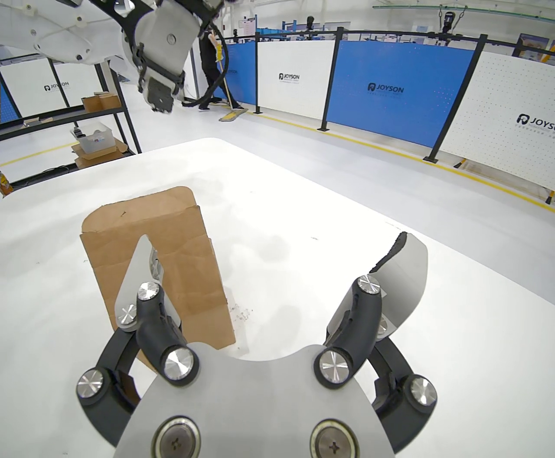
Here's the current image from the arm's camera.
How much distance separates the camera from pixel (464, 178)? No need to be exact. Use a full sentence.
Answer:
Pixel (464, 178) sits 6 ft from the camera.
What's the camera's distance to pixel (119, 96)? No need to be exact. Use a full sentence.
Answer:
The camera sees pixel (119, 96) at a depth of 3 ft.
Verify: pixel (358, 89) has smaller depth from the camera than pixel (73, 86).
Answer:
Yes
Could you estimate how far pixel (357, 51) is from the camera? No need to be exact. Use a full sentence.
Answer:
The picture puts pixel (357, 51) at a depth of 7 ft.
